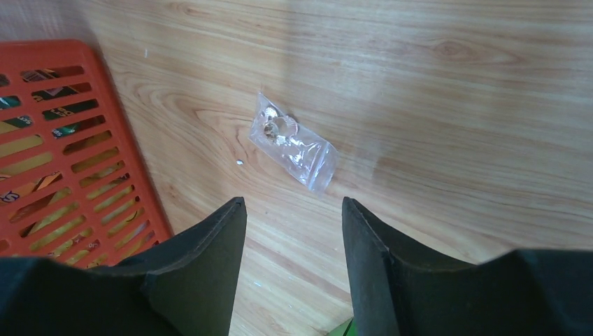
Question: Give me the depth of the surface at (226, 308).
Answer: 10.5 cm

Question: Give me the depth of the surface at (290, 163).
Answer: 18.6 cm

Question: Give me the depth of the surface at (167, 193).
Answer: 30.8 cm

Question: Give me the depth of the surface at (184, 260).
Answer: 7.1 cm

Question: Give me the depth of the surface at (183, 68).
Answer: 20.3 cm

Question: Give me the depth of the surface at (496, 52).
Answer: 10.4 cm

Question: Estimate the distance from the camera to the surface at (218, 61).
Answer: 18.1 cm

